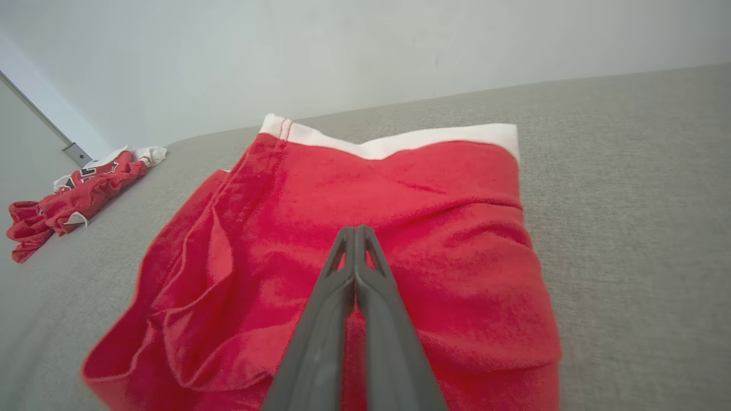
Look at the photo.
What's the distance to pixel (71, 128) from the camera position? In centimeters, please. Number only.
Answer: 87.0
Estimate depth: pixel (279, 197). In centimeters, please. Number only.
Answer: 16.3
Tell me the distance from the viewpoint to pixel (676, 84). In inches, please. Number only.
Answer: 8.6
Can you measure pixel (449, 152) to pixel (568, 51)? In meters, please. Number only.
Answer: 0.400
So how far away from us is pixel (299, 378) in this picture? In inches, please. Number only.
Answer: 2.2
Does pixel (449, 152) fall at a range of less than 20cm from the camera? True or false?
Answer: true
